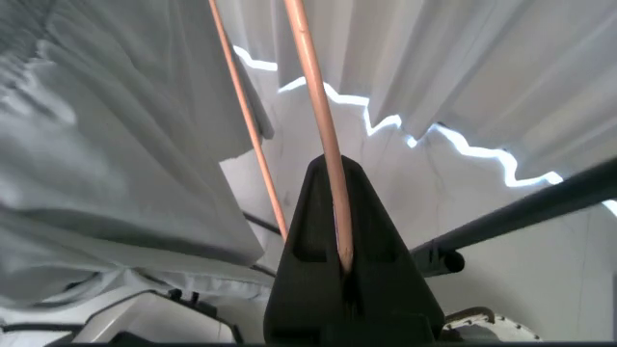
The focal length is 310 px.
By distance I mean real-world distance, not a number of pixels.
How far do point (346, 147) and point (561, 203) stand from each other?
41.61 inches

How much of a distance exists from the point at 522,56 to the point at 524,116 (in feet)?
0.826

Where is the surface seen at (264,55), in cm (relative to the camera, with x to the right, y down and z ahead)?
(-17.2, -50.6, 134.0)

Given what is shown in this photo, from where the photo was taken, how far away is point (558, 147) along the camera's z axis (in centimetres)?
101.0

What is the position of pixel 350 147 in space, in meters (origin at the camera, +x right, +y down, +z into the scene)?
(0.186, -0.098, 1.253)

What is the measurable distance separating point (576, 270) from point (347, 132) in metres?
0.989

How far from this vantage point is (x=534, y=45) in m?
0.761

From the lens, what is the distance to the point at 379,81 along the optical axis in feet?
3.742

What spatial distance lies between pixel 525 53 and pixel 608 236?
895mm

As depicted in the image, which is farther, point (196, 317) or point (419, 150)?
point (419, 150)

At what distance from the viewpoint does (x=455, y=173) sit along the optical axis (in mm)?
1231

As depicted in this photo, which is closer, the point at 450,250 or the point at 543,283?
the point at 450,250

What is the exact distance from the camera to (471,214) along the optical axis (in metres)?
1.159

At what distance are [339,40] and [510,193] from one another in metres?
0.886

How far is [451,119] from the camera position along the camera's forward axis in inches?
45.89

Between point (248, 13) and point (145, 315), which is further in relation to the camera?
point (248, 13)

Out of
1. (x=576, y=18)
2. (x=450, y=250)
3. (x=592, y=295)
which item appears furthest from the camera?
(x=592, y=295)

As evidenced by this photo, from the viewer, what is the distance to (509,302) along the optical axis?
1.054m

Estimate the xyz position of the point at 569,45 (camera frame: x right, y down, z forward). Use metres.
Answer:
(0.632, -0.301, 0.724)

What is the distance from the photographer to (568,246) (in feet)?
3.744

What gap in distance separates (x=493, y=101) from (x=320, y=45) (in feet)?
2.045

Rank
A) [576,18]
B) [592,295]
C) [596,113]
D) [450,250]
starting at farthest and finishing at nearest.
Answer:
1. [592,295]
2. [596,113]
3. [576,18]
4. [450,250]

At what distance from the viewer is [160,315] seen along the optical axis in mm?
772
